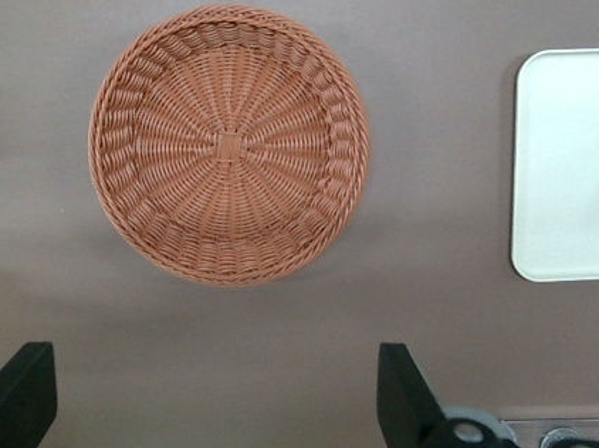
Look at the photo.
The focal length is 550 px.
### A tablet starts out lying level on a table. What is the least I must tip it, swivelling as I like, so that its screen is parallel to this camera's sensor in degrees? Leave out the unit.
14

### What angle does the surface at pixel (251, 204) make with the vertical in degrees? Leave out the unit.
85

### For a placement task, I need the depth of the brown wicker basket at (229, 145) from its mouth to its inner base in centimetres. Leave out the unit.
4.4

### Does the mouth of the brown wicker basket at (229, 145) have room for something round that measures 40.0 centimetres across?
no

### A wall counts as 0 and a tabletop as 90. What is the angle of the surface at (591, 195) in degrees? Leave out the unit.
90

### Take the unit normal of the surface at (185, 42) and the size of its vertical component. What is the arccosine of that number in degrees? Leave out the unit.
57

